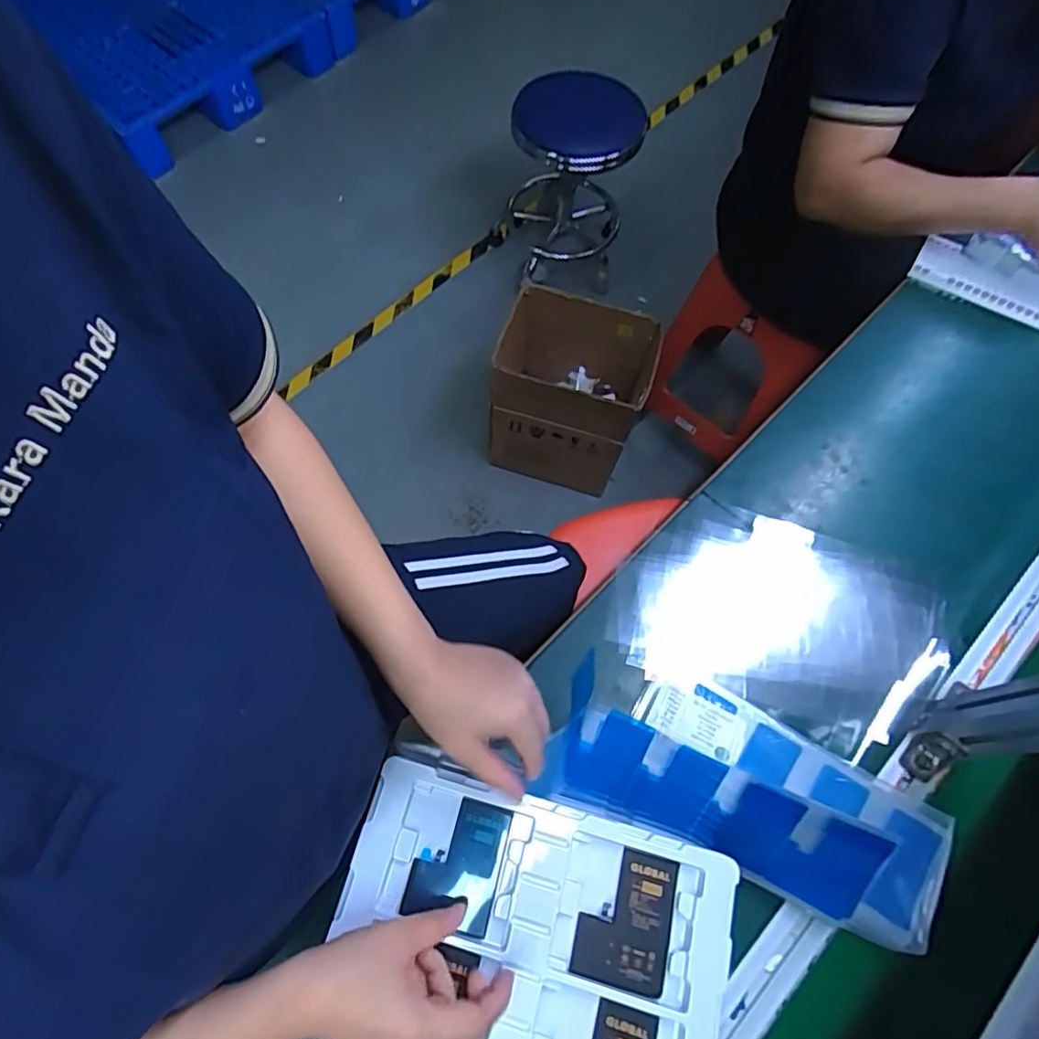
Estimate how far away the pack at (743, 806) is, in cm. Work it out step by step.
Edges: (569, 715), (944, 881)
Physical span ~ 34.8 cm
Span in pixels = sqrt((944 - 569)**2 + (881 - 715)**2) = 410 px
Focal length ~ 600 px
Depth = focal length * physical span / span in pixels = 600 * 34.8 / 410 = 50.9 cm
